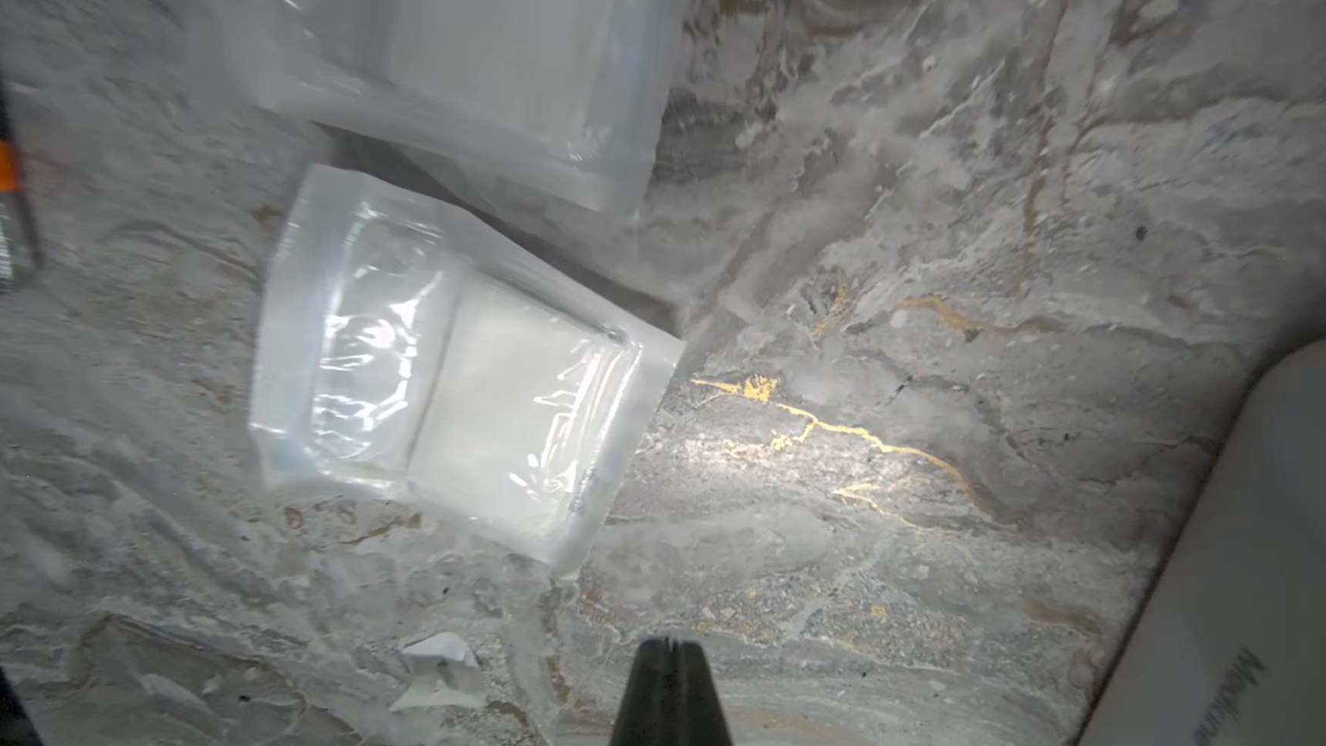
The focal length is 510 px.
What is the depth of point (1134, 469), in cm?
15.9
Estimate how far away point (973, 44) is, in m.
0.123
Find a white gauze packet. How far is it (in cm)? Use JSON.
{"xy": [461, 386], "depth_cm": 16.1}
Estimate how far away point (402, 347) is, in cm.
15.8
